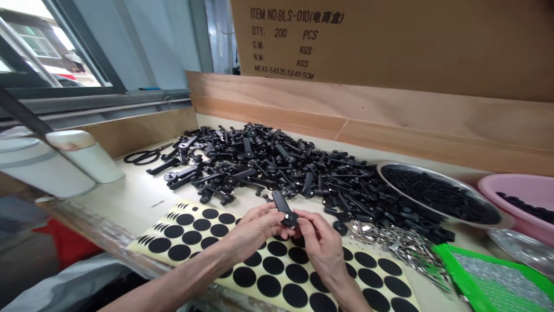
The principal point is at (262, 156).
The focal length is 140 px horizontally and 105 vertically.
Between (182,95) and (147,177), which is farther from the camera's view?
(182,95)

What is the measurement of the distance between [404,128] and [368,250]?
0.47 metres

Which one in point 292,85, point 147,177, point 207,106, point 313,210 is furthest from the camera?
point 207,106

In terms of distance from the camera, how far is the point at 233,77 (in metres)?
0.52

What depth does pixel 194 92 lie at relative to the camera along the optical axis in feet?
2.05

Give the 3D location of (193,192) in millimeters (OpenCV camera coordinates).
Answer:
(-200, 140, 392)

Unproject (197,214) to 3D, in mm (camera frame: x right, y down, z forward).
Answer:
(-153, 182, 319)

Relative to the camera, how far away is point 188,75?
58.5 cm

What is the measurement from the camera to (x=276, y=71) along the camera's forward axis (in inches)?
17.63

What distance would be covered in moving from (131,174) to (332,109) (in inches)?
28.46

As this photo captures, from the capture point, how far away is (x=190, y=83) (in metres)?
0.61

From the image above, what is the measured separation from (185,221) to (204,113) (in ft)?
2.04

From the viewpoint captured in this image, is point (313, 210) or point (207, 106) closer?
point (313, 210)

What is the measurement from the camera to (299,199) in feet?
1.30

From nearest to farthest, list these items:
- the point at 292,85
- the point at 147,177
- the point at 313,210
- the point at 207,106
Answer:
the point at 313,210 → the point at 147,177 → the point at 292,85 → the point at 207,106

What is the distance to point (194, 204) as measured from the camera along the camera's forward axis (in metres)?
0.34

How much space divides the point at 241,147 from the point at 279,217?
0.34m

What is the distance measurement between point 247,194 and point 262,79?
52.1 centimetres

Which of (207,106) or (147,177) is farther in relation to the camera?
(207,106)

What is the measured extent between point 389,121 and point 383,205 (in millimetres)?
342

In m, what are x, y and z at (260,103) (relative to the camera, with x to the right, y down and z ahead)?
(-0.008, -0.284, 0.555)

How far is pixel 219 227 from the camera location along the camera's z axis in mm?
299

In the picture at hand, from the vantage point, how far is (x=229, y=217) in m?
0.32
